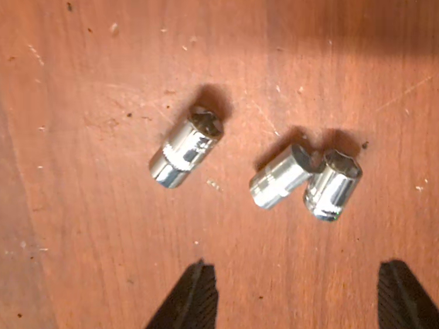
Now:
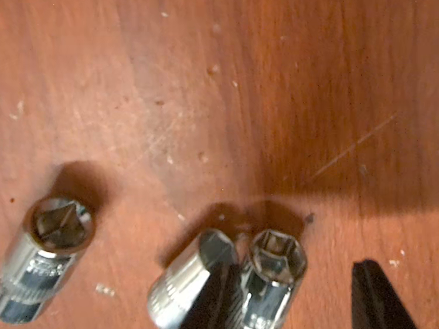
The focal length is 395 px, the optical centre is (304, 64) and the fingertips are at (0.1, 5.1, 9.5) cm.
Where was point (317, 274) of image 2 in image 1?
[364, 189]
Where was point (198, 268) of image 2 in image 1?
[291, 164]
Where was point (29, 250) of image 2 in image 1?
[190, 128]
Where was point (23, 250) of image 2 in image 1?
[185, 129]
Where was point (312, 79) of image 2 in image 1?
[380, 45]
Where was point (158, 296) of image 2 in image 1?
[258, 184]
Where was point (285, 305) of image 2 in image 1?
[346, 195]
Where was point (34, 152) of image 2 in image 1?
[191, 74]
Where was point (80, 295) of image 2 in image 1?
[194, 186]
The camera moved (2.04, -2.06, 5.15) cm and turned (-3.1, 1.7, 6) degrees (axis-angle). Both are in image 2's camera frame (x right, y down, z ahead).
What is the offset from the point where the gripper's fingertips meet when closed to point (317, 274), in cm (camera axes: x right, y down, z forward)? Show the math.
Same point in image 1: (364, 189)
Lens distortion: small
Without the rotation = (364, 189) rotated by (3.1, -1.7, -6) degrees = (363, 159)
Shift in y = 159 - 274 = -115 px
Pixels from centre = 159 - 64 = 95 px
Depth = (focal length × move down - pixels from centre × move ahead) / shift = (395 × (-2.06) - 95 × 5.15) / (-115) = (-813.7 - 489.25) / (-115) = -1302.95 / (-115) = 11.3 cm
Right of the camera ≈ 0.4 cm
Down from the camera ≈ 5.6 cm
Offset = (right, down, depth) - fingertips = (0.4, 5.6, 11.3) - (0.1, 5.1, 9.5) = (0.3, 0.5, 1.8) cm
Between the fingers? maybe
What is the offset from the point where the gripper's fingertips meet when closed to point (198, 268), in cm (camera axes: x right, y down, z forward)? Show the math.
Same point in image 1: (291, 164)
Lens distortion: small
Without the rotation = (291, 164) rotated by (3.1, -1.7, -6) degrees = (289, 143)
Shift in y = 143 - 268 = -125 px
Pixels from centre = 143 - 64 = 79 px
Depth = (focal length × move down - pixels from centre × move ahead) / shift = (395 × (-2.06) - 79 × 5.15) / (-125) = (-813.7 - 406.85) / (-125) = -1220.55 / (-125) = 9.8 cm
Right of the camera ≈ -2.6 cm
Down from the camera ≈ 4.7 cm
Offset = (right, down, depth) - fingertips = (-2.6, 4.7, 9.8) - (0.1, 5.1, 9.5) = (-2.7, -0.4, 0.3) cm
Between the fingers? maybe
